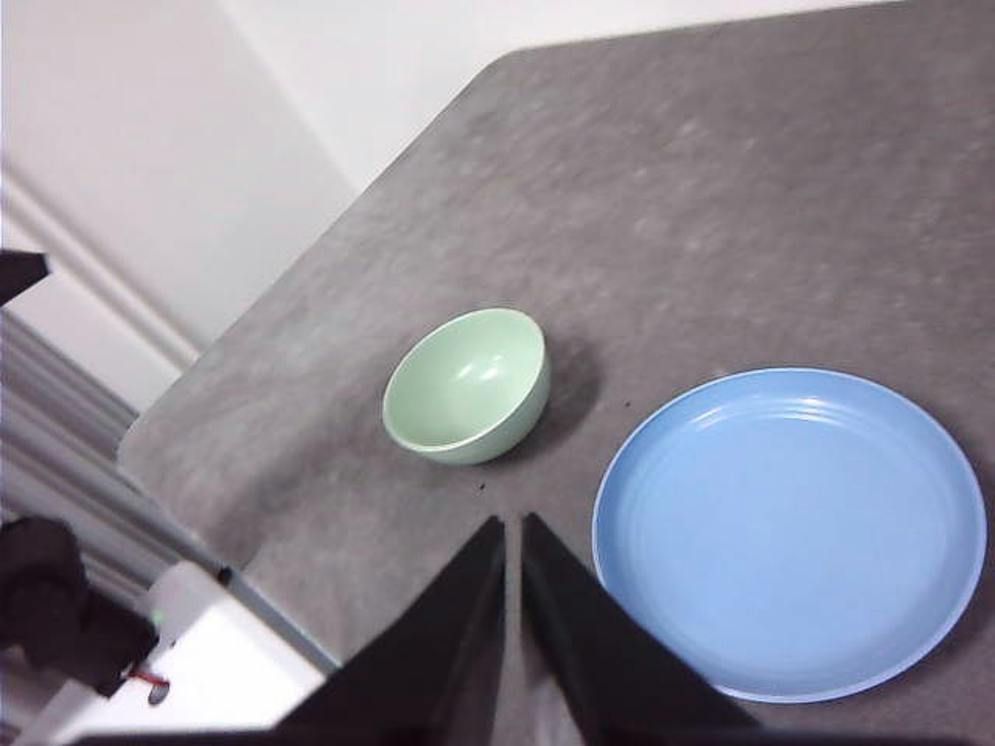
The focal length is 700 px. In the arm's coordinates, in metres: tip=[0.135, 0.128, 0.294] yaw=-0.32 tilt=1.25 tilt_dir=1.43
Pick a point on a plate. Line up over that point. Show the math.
Plate: pixel (792, 533)
Going straight down, the gripper lands: below the picture
Offset right in the picture ≈ 0.038 m
Offset up in the picture ≈ 0.157 m
Picture right, in the arm's axes = (cos(yaw), sin(yaw)) = (cos(-0.32), sin(-0.32)) = (0.949, -0.315)
Picture up, in the arm's axes = (-sin(yaw), cos(yaw)) = (0.315, 0.949)
Move = offset right * picture right + offset up * picture up = 0.038 * (0.949, -0.315) + 0.157 * (0.315, 0.949) = (0.086, 0.137) m
New position = tip + move = (0.135, 0.128) + (0.086, 0.137) = (0.221, 0.265) m
Length of the move = sqrt(0.086^2 + 0.137^2) = 0.162 m
Already lined up (within 0.02 m)? 0.162 >= 0.02, so no
